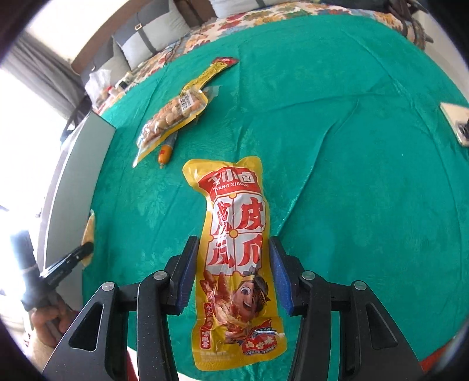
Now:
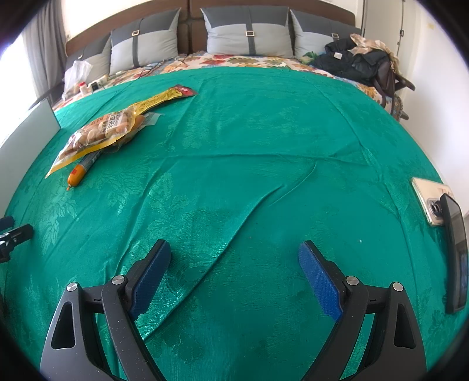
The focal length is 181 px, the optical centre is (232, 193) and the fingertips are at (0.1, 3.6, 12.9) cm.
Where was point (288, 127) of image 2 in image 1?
[329, 72]
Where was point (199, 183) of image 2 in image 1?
[278, 130]
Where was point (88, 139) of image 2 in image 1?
[167, 122]
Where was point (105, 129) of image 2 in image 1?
[181, 110]
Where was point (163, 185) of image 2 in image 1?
[251, 137]
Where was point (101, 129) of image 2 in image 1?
[177, 112]
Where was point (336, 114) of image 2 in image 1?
[364, 53]
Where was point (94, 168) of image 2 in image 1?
[178, 144]
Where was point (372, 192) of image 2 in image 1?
[406, 117]
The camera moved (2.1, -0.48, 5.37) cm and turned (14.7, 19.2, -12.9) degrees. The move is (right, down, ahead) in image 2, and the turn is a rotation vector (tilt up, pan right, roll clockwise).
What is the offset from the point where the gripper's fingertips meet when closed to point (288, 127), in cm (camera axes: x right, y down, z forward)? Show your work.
In image 1: (329, 72)
Lens distortion: too large to triangulate
Depth ≈ 20.0 cm
Right of the camera ≈ 6.8 cm
Down from the camera ≈ -8.0 cm
Offset = (right, down, depth) − fingertips = (6.8, -8.0, 20.0) − (0.1, 3.6, 12.9) = (6.7, -11.6, 7.1) cm
If I closed now, would that point be between the fingertips? no
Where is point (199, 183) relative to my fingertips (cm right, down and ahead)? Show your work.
In image 1: (278, 130)
Lens distortion: too large to triangulate
Depth ≈ 14.9 cm
Right of the camera = (x − centre x) × depth ÷ focal length = (199 − 232) × 14.9 ÷ 181 = -2.7 cm
Down from the camera = (y − centre y) × depth ÷ focal length = (183 − 193) × 14.9 ÷ 181 = -0.8 cm
Offset = (right, down, depth) − fingertips = (-2.7, -0.8, 14.9) − (0.1, 3.6, 12.9) = (-2.8, -4.4, 2.0) cm
If I closed now, would that point be between the fingertips? no
